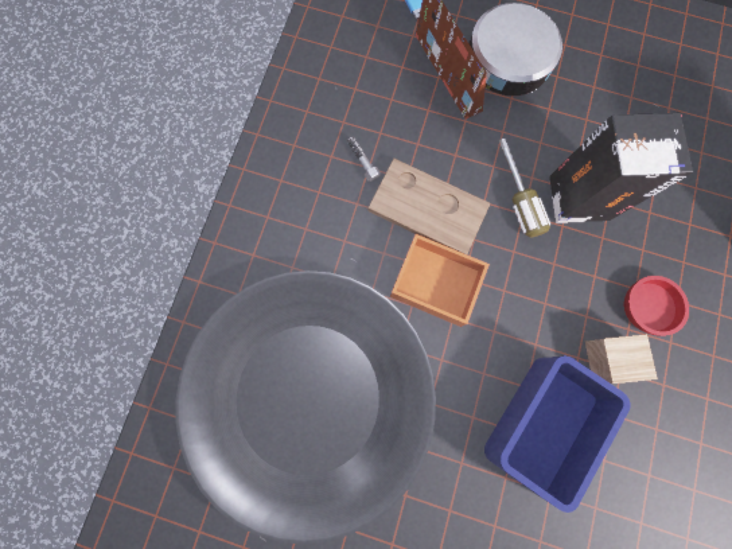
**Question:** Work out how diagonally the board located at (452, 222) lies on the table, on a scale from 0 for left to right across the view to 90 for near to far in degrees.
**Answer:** 26

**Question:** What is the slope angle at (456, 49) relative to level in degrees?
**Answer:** 90

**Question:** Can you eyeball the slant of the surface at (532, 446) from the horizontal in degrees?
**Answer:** 0

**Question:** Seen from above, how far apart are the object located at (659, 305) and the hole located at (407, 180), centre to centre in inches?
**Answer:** 9.5

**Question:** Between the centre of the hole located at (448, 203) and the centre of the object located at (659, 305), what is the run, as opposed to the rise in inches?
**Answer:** 7.8

